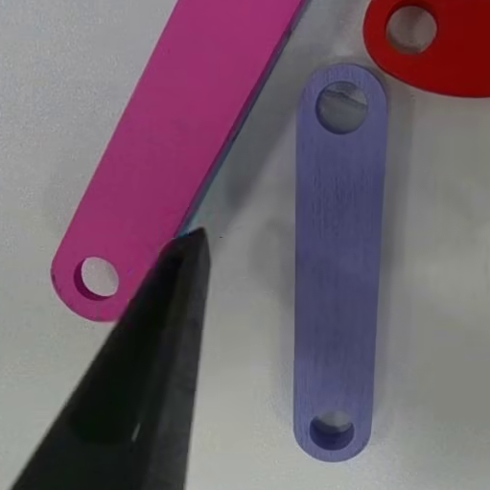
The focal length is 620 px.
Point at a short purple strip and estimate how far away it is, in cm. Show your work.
Position in the image: (338, 267)
Opposite edges: (326, 461), (345, 63)
Apparent size = sqrt((345 - 326)^2 + (461 - 63)^2) = 398 px
Real size: about 8.9 cm
Depth = focal length * real size / apparent size = 620 * 8.9 / 398 = 13.9 cm
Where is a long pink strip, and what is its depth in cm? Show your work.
Position in the image: (197, 105)
Opposite edges: (137, 83), (233, 135)
Apparent size = sqrt((233 - 137)^2 + (135 - 83)^2) = 109 px
Real size: about 2.1 cm
Depth = focal length * real size / apparent size = 620 * 2.1 / 109 = 11.9 cm
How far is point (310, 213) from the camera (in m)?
0.129
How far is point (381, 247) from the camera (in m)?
0.130
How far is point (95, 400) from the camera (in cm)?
8.6
